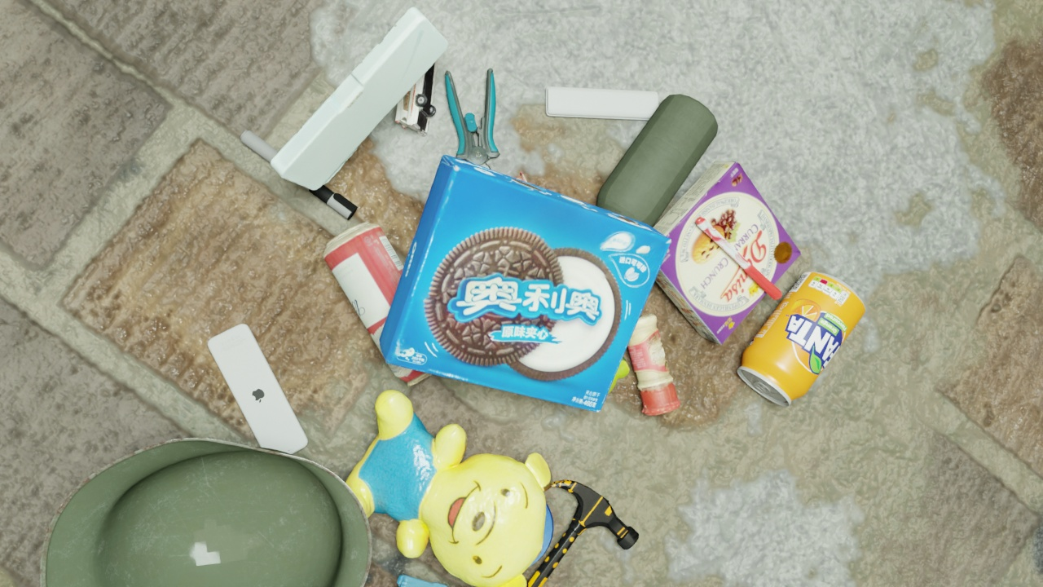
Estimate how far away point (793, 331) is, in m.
0.794
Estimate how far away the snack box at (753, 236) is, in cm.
82.3
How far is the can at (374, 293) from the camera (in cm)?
77.9
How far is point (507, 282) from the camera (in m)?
0.701
